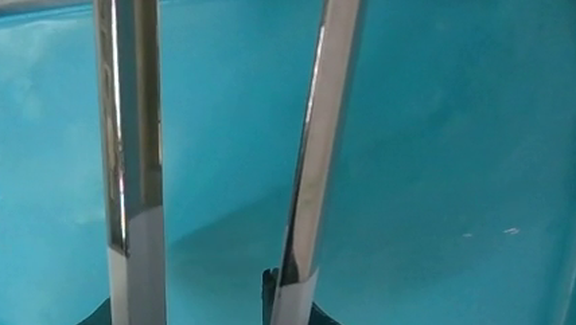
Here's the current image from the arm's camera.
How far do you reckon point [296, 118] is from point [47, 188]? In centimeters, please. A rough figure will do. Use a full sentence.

The real-world distance between point [296, 118] and point [47, 188] is approximately 7 cm.

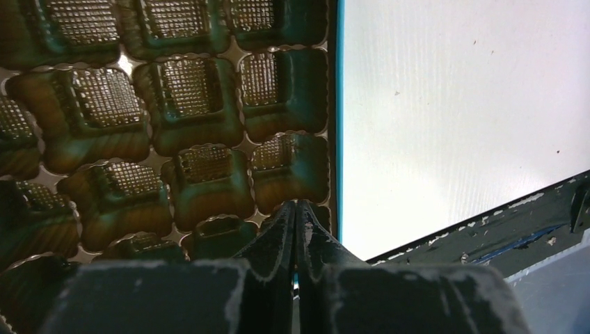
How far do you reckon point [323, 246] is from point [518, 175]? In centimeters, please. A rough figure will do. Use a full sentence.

The real-world distance between point [323, 246] and point [518, 175] is approximately 30 cm.

